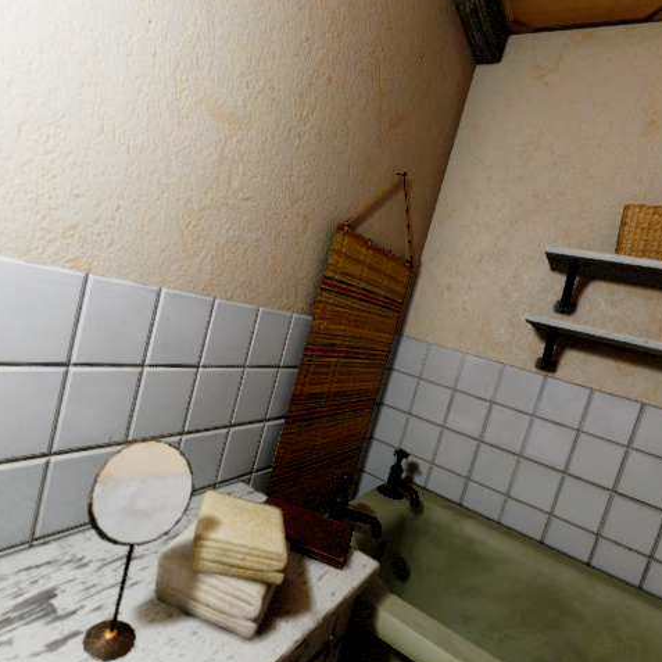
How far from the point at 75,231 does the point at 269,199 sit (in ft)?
1.78

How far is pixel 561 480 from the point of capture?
1.90 metres

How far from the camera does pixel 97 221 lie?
0.81 meters

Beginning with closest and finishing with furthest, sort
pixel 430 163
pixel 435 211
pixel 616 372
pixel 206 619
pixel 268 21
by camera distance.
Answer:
pixel 206 619
pixel 268 21
pixel 616 372
pixel 430 163
pixel 435 211

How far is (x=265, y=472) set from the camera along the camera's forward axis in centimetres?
154

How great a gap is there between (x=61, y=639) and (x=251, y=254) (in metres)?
0.90

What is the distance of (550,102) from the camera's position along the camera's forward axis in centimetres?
204

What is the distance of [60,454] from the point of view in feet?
2.82

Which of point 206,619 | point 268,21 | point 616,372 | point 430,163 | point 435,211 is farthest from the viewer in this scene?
point 435,211

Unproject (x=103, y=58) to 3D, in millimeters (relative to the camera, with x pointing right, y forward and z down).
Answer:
(-393, 753, -467)

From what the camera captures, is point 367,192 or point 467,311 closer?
point 367,192

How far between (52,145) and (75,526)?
78cm

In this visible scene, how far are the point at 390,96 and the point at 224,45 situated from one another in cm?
81

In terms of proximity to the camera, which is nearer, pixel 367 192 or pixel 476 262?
pixel 367 192

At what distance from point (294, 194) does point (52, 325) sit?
75 centimetres

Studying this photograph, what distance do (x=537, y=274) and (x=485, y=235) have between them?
30cm

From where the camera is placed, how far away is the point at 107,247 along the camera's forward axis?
84 centimetres

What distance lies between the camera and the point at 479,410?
2.07 meters

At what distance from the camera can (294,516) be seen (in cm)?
122

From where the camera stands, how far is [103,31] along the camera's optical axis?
743 millimetres

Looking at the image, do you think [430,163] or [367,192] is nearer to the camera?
[367,192]

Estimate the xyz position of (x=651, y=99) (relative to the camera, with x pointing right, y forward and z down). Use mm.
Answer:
(1256, 1862, -911)

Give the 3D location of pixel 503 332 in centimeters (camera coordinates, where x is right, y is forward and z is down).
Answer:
(77, 205, 1)
